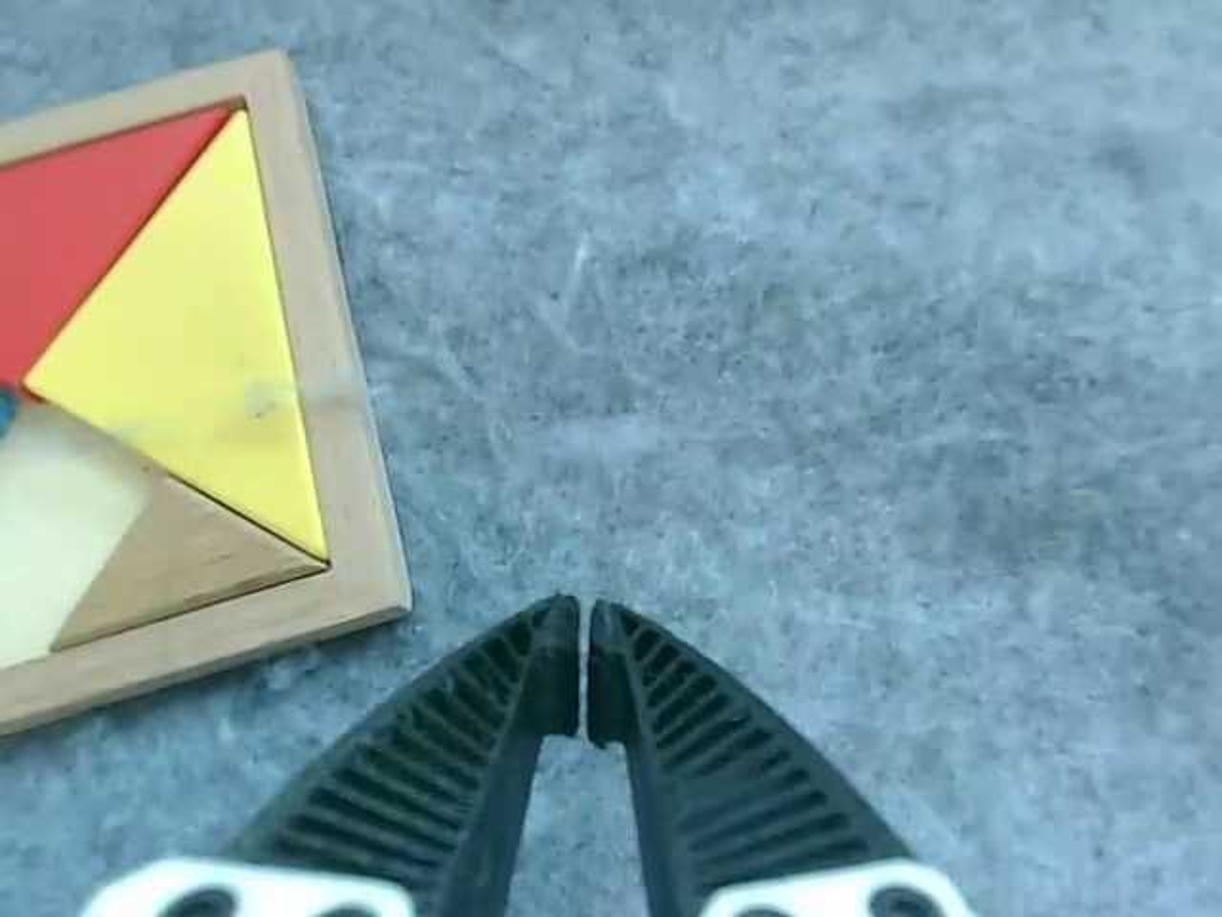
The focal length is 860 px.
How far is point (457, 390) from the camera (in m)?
0.16
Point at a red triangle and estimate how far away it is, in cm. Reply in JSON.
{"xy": [73, 205], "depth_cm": 16.7}
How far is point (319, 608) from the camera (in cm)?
14.3
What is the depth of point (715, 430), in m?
0.15
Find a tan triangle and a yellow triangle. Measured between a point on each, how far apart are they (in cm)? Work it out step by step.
Tan triangle: at (188, 554), depth: about 14.6 cm
Yellow triangle: at (172, 354), depth: about 15.6 cm
Gap in the image plane: about 3.6 cm
Depth gap = 15.6 - 14.6 = 1.0 cm
Distance = sqrt(gap in the image plane^2 + depth gap^2) = sqrt(3.6^2 + 1.0^2) = 3.7 cm
